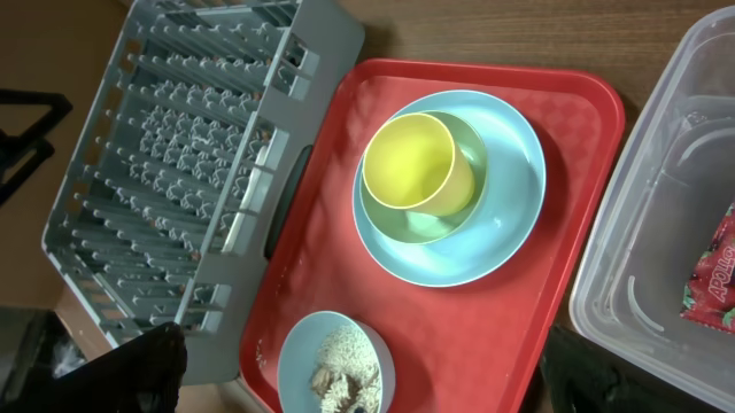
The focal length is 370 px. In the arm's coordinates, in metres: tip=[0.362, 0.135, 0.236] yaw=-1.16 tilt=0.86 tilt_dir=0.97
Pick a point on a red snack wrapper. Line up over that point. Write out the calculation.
Red snack wrapper: pixel (711, 275)
Where the gripper would land: (525, 320)
Offset right in the picture ~ 0.114 m
Offset up in the picture ~ 0.030 m
Picture right, in the arm's axes = (cos(yaw), sin(yaw)) = (cos(-1.16), sin(-1.16)) = (0.399, -0.917)
Picture up, in the arm's axes = (-sin(yaw), cos(yaw)) = (0.917, 0.399)
Move = offset right * picture right + offset up * picture up = 0.114 * (0.399, -0.917) + 0.030 * (0.917, 0.399) = (0.073, -0.093) m
New position = tip + move = (0.362, 0.135) + (0.073, -0.093) = (0.435, 0.042) m
Length of the move = sqrt(0.073**2 + (-0.093)**2) = 0.118 m
Lined up already (within 0.02 m)? 0.118 >= 0.02, so no
